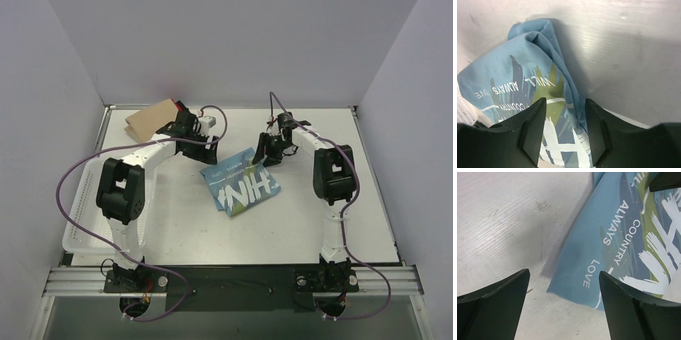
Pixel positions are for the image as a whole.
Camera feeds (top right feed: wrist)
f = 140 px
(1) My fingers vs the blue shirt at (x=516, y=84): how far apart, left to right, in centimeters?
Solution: left 6
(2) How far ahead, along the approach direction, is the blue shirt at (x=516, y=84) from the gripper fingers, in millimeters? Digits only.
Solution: 22
